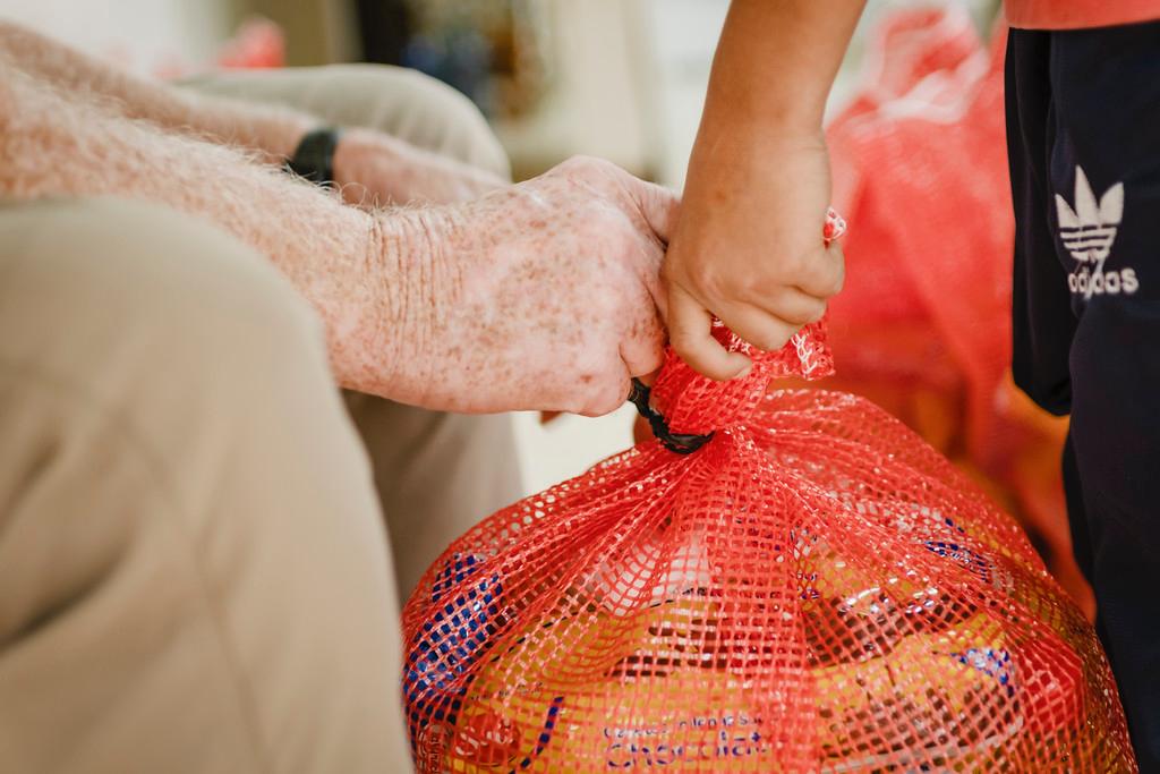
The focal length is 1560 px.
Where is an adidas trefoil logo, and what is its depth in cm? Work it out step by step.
Position in the image: (1094, 239)
Edges: (1081, 167), (1102, 294)
Apparent size = √((1102 − 1081)² + (294 − 167)²) = 129 px
True size ≈ 5.3 cm
Distance from the camera = focal length × true size ÷ apparent size = 1560 × 5.3 ÷ 129 = 64.1 cm
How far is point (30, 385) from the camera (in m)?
0.500
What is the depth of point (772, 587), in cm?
67.0
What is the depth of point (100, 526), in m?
0.502
